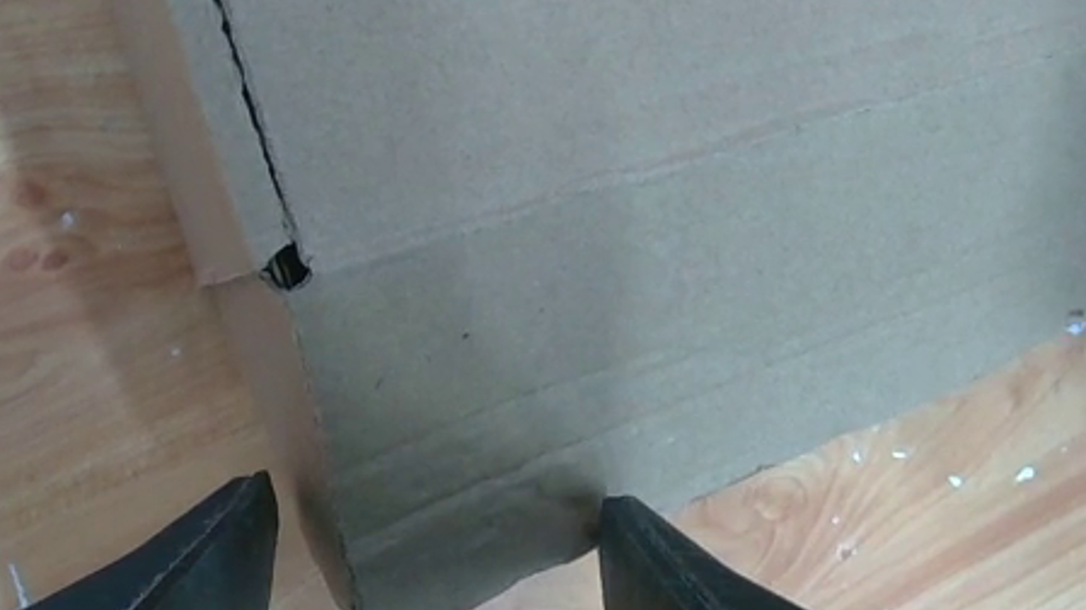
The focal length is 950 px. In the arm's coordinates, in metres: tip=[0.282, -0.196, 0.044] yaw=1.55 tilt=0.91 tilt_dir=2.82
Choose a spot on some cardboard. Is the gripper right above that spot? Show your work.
Cardboard: pixel (678, 136)
Spot straight below the gripper: (433, 506)
Error right in the image ≈ 0.036 m
Error up in the image ≈ 0.059 m
Image right, in the arm's axes = (cos(yaw), sin(yaw)) = (cos(1.55), sin(1.55)) = (0.021, 1.000)
Image up, in the arm's axes = (-sin(yaw), cos(yaw)) = (-1.000, 0.021)
Move = error right × image right + error up × image up = 0.036 × (0.021, 1.000) + 0.059 × (-1.000, 0.021) = (-0.058, 0.037) m
New position = tip + move = (0.282, -0.196) + (-0.058, 0.037) = (0.224, -0.159) m
Distance to move = √((-0.058)² + 0.037²) = 0.069 m
Lined up (within 0.02 m)? 0.069 ≥ 0.02, so no
